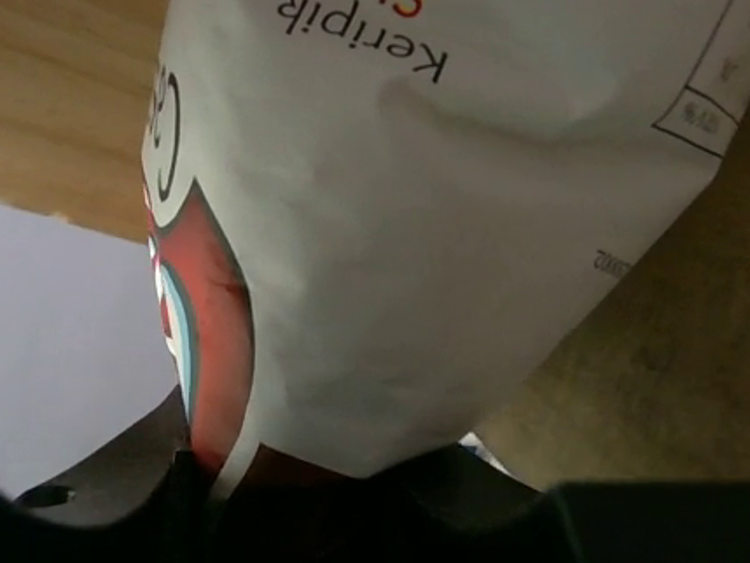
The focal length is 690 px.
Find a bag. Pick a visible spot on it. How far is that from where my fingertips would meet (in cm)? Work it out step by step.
Where the fingertips would meet: pixel (285, 362), depth ≈ 14.9 cm
Bag: pixel (455, 72), depth ≈ 7.3 cm
Ahead = object depth − fingertip depth = 7.3 − 14.9 = -7.6 cm
Right of the fingertips ≈ 1.9 cm
Down from the fingertips ≈ -4.1 cm
Total distance = √(ahead² + right² + down²) = √((-7.6)² + 1.9² + (-4.1)²) = 8.8 cm
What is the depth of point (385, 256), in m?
0.075
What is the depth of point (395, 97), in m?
0.073
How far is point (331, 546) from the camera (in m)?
0.090
